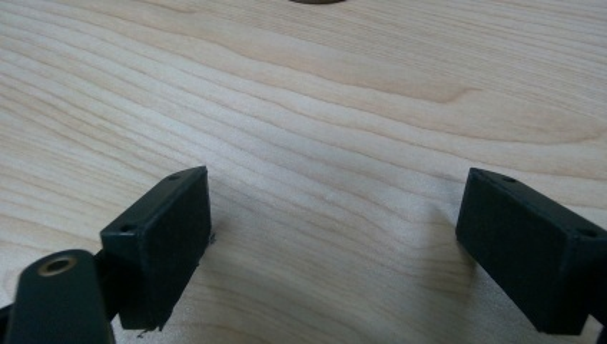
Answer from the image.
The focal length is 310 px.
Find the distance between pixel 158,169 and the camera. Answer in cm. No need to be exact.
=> 11 cm
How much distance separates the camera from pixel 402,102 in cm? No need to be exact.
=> 13 cm
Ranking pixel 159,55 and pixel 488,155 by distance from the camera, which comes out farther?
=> pixel 159,55
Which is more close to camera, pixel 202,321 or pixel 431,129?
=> pixel 202,321
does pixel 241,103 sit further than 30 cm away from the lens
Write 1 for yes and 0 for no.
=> 0
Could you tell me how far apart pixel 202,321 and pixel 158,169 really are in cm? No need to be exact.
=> 6 cm
